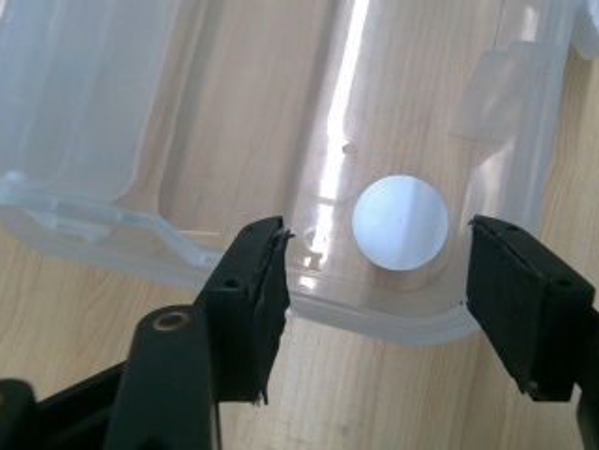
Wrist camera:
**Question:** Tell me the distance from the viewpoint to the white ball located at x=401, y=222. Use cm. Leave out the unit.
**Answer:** 21.9

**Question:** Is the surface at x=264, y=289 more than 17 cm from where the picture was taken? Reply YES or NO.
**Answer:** NO

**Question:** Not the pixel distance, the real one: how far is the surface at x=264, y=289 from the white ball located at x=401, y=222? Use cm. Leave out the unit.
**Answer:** 15.2

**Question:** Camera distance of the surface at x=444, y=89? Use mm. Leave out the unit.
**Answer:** 220

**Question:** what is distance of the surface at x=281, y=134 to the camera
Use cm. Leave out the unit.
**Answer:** 23.8

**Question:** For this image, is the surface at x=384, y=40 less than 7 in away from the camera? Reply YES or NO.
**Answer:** NO

